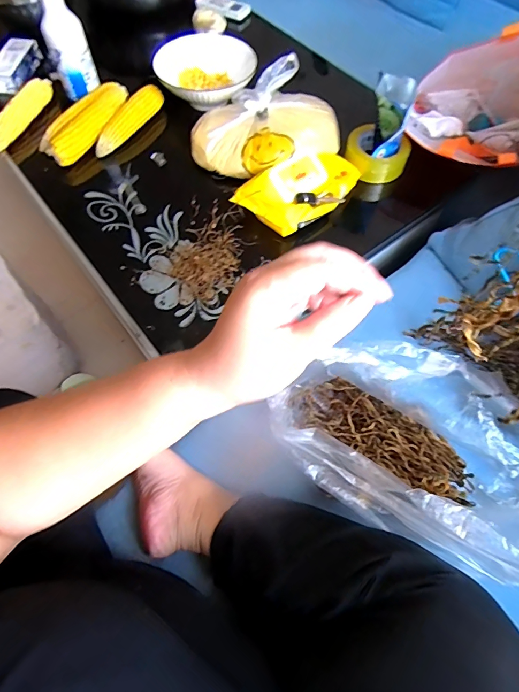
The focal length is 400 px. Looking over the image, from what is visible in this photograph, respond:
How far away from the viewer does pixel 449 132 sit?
0.752 meters

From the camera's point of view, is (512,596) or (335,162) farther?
(335,162)

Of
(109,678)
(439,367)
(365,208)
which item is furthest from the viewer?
(365,208)

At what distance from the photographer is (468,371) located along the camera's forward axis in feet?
1.377

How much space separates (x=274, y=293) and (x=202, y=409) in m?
0.088

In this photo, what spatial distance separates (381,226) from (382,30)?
74.1 centimetres

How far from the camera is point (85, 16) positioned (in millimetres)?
1015

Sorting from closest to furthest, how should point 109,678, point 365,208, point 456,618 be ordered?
point 109,678 < point 456,618 < point 365,208

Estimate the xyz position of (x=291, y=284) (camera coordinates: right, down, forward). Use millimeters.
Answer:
(17, -33, 216)

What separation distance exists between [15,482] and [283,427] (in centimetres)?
25.7

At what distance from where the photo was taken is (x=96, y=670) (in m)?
0.208

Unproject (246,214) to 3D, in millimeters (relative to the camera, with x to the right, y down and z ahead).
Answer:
(-21, -216, 650)

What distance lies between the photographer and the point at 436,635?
1.111 feet

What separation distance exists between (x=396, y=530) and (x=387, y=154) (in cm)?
60.4

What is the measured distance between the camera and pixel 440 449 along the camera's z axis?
19.87 inches

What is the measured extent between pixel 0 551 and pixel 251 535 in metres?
0.253

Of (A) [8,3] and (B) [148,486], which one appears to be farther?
(A) [8,3]

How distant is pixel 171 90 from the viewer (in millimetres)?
772

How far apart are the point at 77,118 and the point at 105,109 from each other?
5.4cm

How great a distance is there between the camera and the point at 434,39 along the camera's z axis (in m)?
1.082

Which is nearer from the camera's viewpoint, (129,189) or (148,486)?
(148,486)

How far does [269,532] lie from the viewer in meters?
0.437

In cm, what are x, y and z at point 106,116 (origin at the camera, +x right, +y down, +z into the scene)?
(-28.0, -41.9, 72.1)
